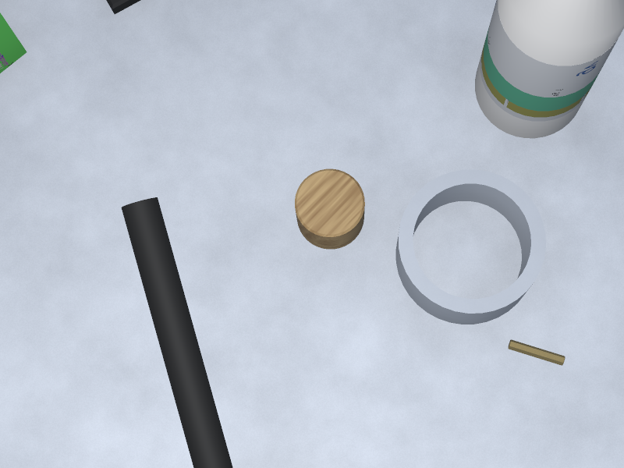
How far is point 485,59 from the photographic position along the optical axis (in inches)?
34.32

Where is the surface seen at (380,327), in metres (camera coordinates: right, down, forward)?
(0.046, 0.063, 0.908)

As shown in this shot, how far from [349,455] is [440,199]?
18.0cm

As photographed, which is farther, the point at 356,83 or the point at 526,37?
the point at 356,83

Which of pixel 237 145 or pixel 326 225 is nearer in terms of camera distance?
pixel 326 225

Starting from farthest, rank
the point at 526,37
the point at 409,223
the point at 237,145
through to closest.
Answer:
the point at 237,145 → the point at 409,223 → the point at 526,37

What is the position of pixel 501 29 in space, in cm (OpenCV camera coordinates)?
(11.2, -12.1, 79.9)

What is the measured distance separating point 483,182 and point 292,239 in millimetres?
138

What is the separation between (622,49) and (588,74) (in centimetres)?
14.1

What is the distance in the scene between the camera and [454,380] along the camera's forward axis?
89.9 cm

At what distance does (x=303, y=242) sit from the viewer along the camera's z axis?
3.023 feet

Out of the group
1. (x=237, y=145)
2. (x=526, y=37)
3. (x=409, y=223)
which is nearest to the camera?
(x=526, y=37)

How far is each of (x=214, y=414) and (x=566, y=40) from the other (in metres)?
0.292

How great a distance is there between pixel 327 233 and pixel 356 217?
0.022 metres

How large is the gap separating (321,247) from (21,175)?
215 millimetres

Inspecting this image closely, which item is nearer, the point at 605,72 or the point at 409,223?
the point at 409,223

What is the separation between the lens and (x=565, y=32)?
74.4cm

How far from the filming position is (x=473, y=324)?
2.970 feet

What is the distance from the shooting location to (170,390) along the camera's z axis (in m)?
0.902

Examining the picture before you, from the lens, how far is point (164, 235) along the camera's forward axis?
0.785 m

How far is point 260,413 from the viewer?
2.945ft

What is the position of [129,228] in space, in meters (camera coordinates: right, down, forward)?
(-0.106, -0.003, 0.785)

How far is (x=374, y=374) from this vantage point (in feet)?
2.956
